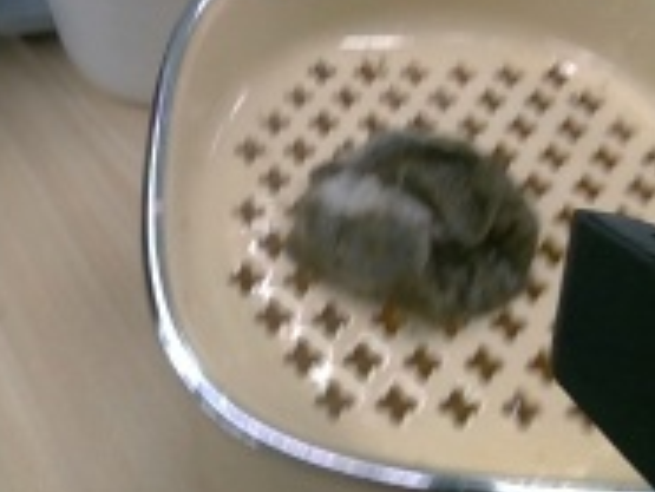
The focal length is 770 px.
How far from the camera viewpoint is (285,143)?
0.20 meters

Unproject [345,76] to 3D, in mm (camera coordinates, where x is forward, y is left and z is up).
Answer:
(212, -4, 47)

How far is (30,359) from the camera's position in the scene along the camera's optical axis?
263mm

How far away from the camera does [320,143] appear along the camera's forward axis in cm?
19.9

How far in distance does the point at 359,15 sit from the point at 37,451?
17.2 centimetres

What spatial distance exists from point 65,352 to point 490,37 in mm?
174

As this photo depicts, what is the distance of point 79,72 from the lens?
33.8cm

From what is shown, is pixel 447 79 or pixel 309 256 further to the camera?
pixel 447 79

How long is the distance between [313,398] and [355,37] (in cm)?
10.6

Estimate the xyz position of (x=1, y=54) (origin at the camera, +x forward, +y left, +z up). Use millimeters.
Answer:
(340, 154, 91)

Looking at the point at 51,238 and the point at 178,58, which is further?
the point at 51,238

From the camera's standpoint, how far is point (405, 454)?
0.508 ft

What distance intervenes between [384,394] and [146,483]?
0.384ft

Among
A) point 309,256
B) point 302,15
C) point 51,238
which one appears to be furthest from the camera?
point 51,238

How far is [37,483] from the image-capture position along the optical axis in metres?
0.24

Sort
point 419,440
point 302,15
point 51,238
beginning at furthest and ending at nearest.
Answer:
point 51,238 > point 302,15 > point 419,440

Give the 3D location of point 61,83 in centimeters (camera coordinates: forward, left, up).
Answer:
(33.4, 12.1, 7.4)

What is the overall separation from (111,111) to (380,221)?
0.624 feet

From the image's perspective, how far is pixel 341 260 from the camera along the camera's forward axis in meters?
0.18

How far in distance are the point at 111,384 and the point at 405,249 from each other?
0.13m

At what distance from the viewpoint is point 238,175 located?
190 millimetres

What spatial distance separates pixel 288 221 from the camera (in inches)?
7.25

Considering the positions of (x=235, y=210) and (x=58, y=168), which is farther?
(x=58, y=168)
